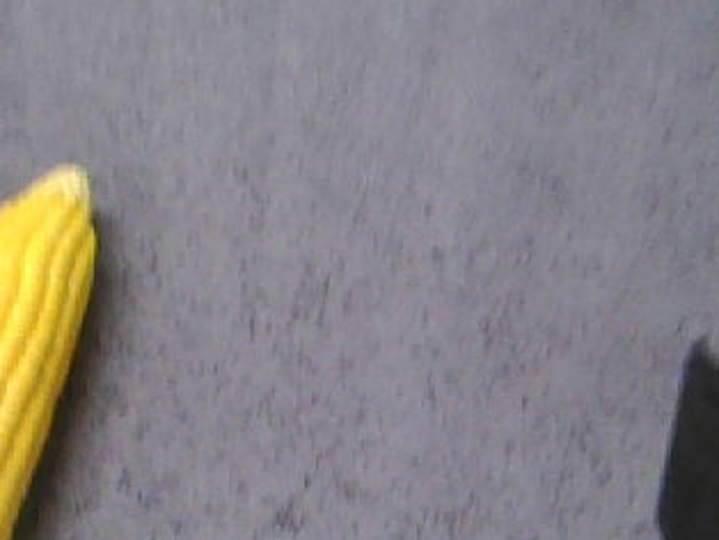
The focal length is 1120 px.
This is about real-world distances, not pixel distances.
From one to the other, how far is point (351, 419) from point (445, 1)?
0.954 feet

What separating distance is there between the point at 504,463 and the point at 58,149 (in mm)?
220

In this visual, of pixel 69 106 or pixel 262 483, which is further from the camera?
pixel 69 106

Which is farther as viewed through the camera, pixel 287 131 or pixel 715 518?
pixel 287 131

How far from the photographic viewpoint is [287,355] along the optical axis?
1.278ft

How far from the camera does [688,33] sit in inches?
23.29

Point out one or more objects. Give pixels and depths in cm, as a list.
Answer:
- corn (1, 378): 31.0 cm

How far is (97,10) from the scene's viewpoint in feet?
1.778

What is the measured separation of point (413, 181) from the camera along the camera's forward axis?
469 mm

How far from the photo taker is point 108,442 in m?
0.354

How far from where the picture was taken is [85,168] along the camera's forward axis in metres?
0.449

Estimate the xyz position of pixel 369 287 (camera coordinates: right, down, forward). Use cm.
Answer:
(0.4, 0.6, 42.0)

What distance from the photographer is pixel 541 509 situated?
1.175 feet

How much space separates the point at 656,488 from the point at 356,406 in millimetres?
96

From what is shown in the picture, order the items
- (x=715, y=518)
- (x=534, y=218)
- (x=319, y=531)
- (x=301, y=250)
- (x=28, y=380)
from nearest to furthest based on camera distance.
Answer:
(x=715, y=518) < (x=28, y=380) < (x=319, y=531) < (x=301, y=250) < (x=534, y=218)

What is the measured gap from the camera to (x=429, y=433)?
1.223ft

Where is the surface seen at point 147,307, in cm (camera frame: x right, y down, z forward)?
(-7.5, 1.4, 39.7)

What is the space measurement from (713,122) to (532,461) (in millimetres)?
231
